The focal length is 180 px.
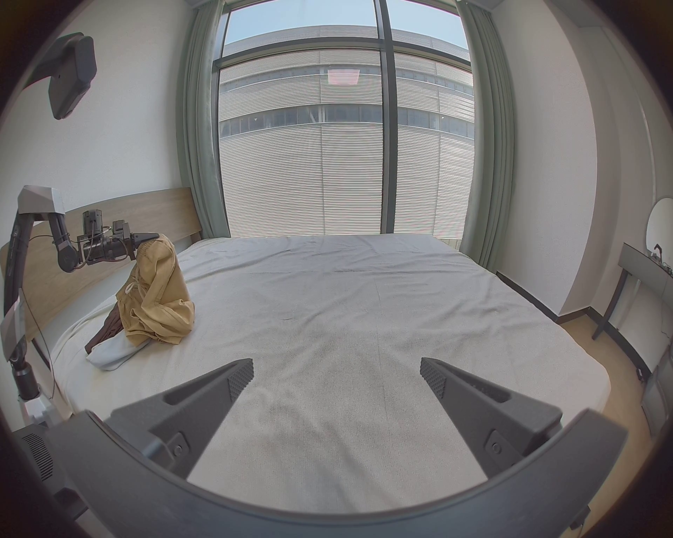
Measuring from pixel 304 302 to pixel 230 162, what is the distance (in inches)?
58.09

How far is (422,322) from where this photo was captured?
460 mm

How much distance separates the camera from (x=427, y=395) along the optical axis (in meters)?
0.270

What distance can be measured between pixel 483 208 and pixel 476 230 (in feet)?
0.607

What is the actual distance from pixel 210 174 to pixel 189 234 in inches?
20.14

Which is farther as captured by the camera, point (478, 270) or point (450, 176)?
point (450, 176)

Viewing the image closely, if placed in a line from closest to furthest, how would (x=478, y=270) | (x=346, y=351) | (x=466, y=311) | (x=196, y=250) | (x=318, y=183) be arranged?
(x=346, y=351)
(x=466, y=311)
(x=478, y=270)
(x=196, y=250)
(x=318, y=183)

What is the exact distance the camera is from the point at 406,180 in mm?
1275

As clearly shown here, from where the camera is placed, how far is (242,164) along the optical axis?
1.289m

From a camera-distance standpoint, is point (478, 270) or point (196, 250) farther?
point (196, 250)

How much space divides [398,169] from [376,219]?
1.464ft

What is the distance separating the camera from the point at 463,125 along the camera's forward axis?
41.24 inches

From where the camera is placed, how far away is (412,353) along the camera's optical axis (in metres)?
0.365

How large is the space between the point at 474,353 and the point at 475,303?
24.1 cm

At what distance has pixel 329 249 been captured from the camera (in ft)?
3.423

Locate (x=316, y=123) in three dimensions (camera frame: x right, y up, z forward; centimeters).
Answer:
(-15.2, 113.3, 118.0)

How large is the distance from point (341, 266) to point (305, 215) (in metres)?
0.823

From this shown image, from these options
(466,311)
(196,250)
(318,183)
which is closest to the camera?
(466,311)

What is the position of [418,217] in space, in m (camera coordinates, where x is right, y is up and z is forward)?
(0.677, 0.427, 1.386)

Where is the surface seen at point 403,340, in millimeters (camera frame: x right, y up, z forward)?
(161, -170, 405)

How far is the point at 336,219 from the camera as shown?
58.58 inches

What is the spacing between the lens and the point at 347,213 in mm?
1475

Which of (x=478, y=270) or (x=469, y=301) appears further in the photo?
(x=478, y=270)
